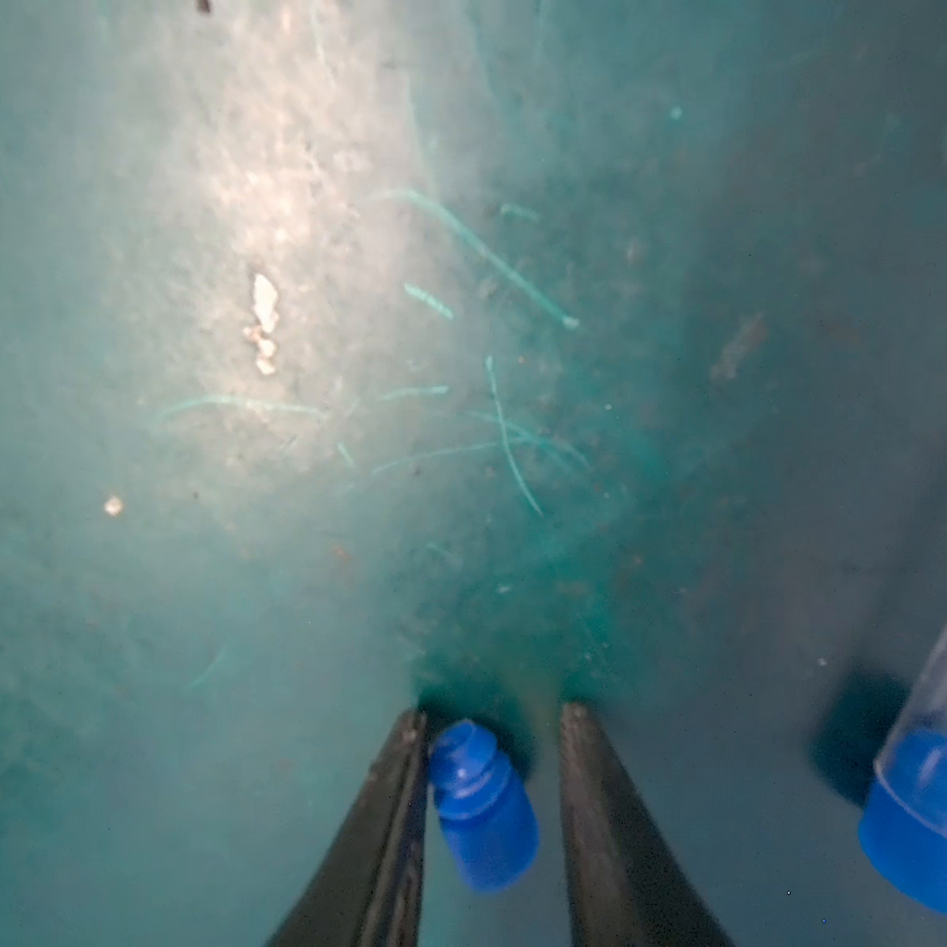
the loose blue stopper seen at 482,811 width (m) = 0.015
